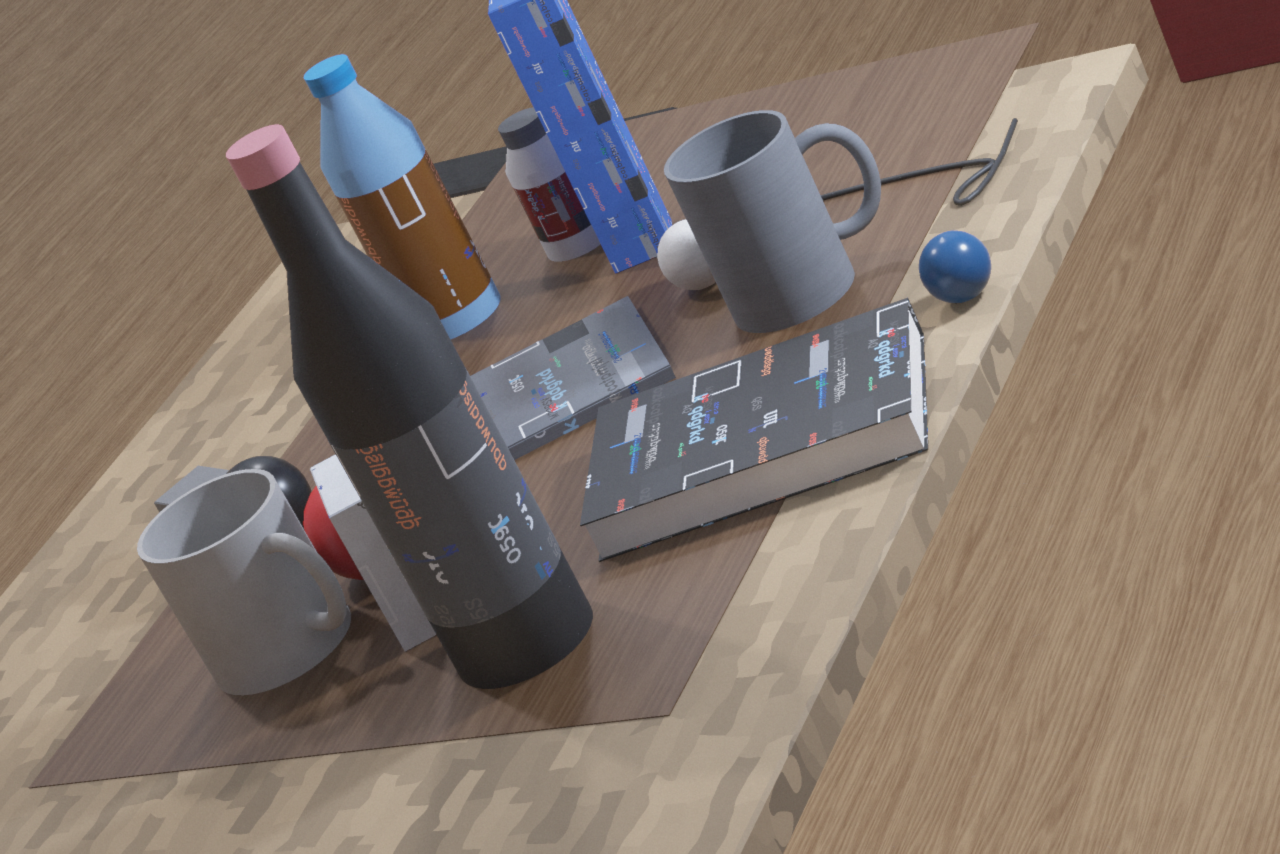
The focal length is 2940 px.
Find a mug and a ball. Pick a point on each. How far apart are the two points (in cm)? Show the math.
Mug: at (245, 582), depth: about 154.6 cm
Ball: at (955, 266), depth: about 159.1 cm
Difference in the image plane: about 41.4 cm
Depth difference = 159.1 - 154.6 = 4.5 cm
Straight-line distance = sqrt(difference in the image plane^2 + depth difference^2) = sqrt(41.4^2 + 4.5^2) = 41.6 cm
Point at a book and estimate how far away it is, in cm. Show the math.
Pixel: (757, 430)
Opposite edges: (585, 491), (925, 371)
Size in pixels = sqrt((925 - 585)^2 + (491 - 371)^2) = 361 px
Physical size: about 19.1 cm
Depth = focal length * physical size / size in pixels = 2940 * 19.1 / 361 = 155.6 cm
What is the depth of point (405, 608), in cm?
153.7
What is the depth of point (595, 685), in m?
1.44
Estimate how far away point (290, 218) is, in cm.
137.5
